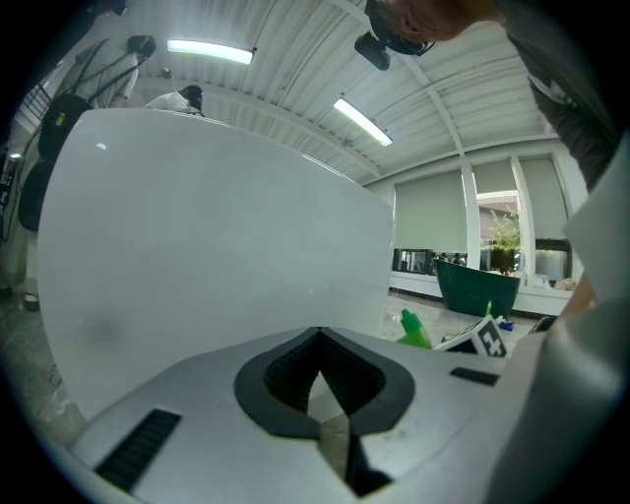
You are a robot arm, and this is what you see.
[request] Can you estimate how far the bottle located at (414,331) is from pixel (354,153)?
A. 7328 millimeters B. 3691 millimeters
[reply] B. 3691 millimeters
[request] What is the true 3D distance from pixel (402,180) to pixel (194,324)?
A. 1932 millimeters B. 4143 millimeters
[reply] B. 4143 millimeters
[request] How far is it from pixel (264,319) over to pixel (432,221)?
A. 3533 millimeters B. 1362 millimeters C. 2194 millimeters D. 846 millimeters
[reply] A. 3533 millimeters
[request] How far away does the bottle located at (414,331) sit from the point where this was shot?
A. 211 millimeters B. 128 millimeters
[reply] A. 211 millimeters
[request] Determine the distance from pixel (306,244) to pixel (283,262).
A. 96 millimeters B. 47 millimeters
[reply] B. 47 millimeters
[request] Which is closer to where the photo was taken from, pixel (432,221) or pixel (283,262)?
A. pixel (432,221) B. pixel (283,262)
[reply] B. pixel (283,262)
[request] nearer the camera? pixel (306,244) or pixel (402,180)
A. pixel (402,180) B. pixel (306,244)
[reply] B. pixel (306,244)
